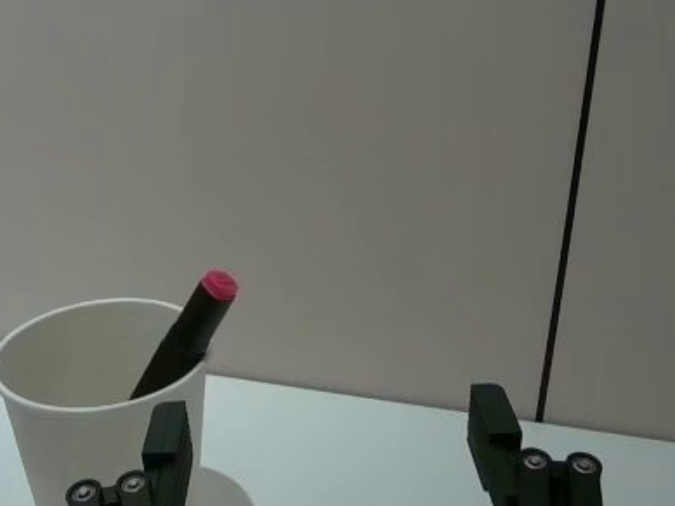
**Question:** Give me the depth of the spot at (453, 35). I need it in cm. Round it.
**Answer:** 35 centimetres

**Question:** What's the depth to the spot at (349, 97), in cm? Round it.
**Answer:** 37 centimetres

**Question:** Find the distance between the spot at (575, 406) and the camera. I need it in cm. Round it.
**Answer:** 42 centimetres

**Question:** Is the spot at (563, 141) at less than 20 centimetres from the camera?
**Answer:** no

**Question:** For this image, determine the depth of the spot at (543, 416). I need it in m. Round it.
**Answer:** 0.43 metres

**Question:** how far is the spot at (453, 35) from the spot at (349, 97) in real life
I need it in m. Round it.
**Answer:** 0.06 metres

